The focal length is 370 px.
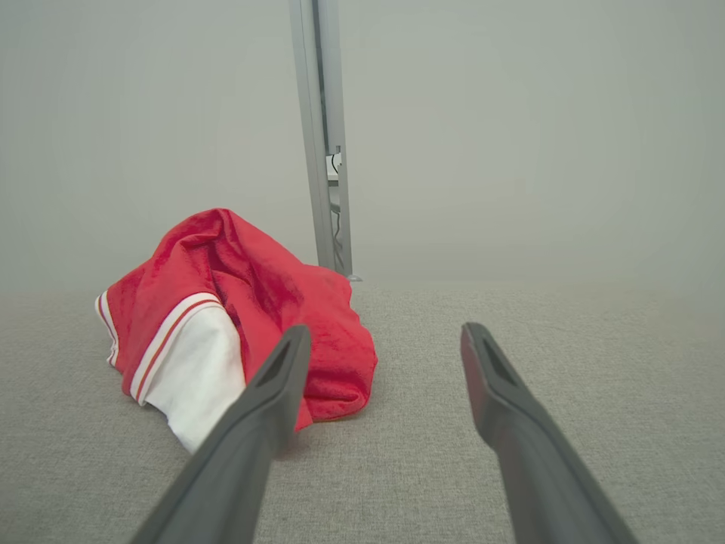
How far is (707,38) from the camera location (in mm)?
583

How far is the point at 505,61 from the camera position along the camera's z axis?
24.94 inches

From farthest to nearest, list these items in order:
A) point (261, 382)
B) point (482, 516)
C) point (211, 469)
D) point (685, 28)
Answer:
point (685, 28) > point (482, 516) > point (261, 382) > point (211, 469)

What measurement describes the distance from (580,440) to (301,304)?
0.207 metres

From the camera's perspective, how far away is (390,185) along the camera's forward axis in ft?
2.411

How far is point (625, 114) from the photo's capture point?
2.101 feet

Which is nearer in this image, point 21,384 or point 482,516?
point 482,516

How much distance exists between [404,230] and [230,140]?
1.203 ft

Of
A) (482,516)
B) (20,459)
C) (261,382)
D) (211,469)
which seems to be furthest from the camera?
(20,459)

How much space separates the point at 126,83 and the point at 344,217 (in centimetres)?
44.6

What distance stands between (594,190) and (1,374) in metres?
0.871

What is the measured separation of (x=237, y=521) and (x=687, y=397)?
0.334 metres

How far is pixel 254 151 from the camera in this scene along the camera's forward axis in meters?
0.724

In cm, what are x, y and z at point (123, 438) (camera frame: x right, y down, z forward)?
(-15.9, 11.1, 24.5)

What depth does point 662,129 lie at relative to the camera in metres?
0.641

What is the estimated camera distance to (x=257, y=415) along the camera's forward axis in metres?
0.075

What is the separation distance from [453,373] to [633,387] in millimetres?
138

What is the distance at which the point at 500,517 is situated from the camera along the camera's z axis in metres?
0.184

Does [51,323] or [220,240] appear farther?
[51,323]

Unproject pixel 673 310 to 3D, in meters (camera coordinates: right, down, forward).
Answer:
(0.346, 0.042, 0.392)

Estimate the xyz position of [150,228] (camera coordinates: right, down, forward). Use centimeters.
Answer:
(-43.8, -8.8, 80.0)

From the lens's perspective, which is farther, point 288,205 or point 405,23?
point 288,205

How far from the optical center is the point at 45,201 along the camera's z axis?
2.598ft
